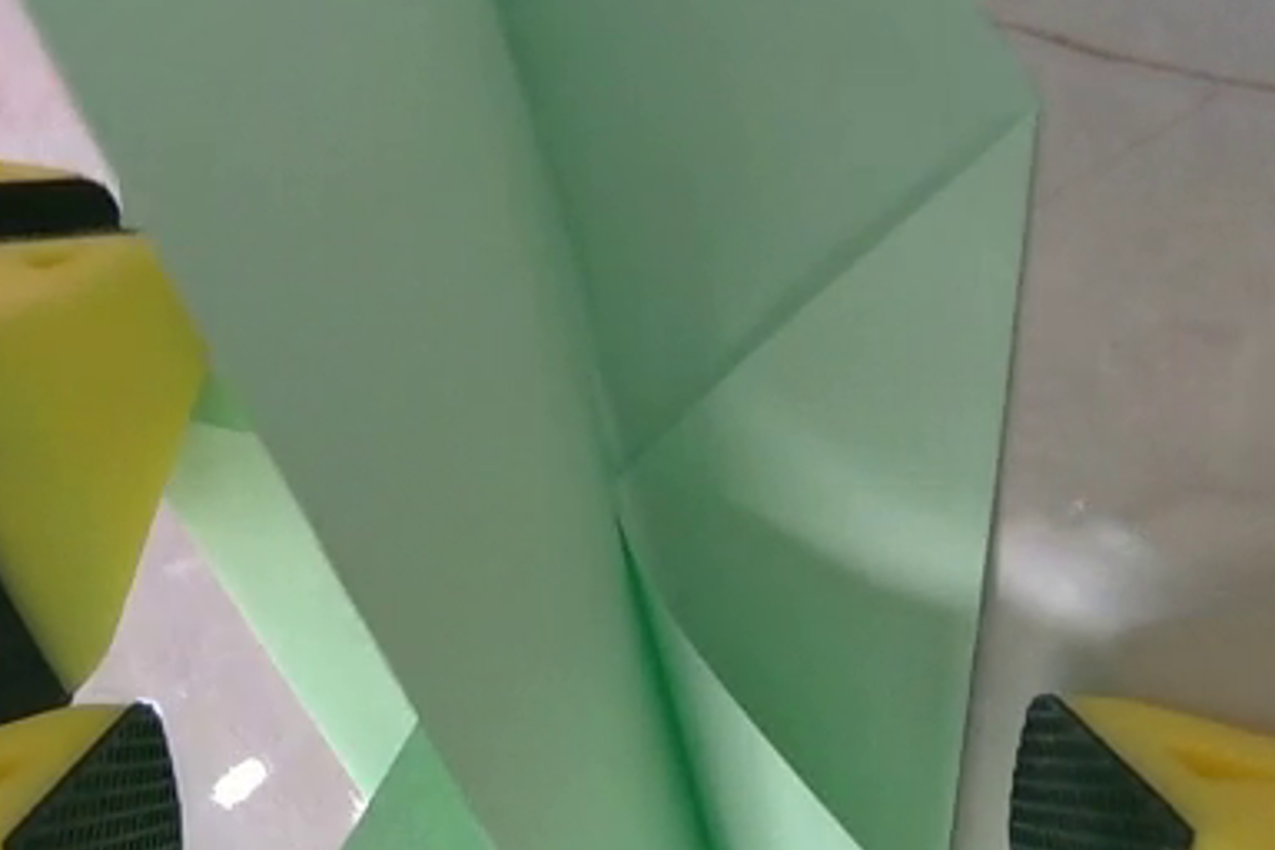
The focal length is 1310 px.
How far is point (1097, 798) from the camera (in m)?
0.079
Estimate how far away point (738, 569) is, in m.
0.115
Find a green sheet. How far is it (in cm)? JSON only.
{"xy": [562, 131], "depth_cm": 11.7}
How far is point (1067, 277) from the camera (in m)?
0.086
